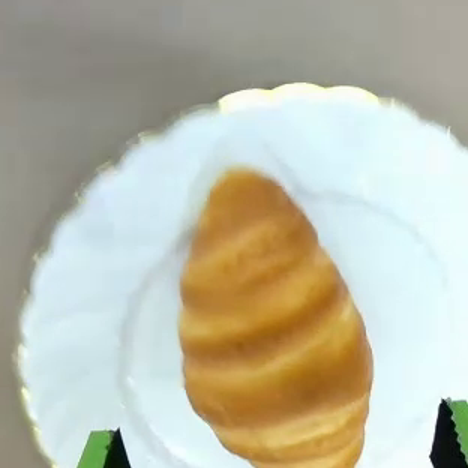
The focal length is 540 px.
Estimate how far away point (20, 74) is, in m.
0.18
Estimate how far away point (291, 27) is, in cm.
18.5
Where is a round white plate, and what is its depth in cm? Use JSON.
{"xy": [422, 233], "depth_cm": 20.8}
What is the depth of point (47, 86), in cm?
18.0
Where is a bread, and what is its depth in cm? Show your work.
Pixel: (279, 366)
Edge pixels: (180, 331), (363, 331)
Apparent span = 363 − 180 = 183 px
Real span ≈ 6.4 cm
Depth = focal length × real span ÷ apparent span = 540 × 6.4 ÷ 183 = 18.9 cm
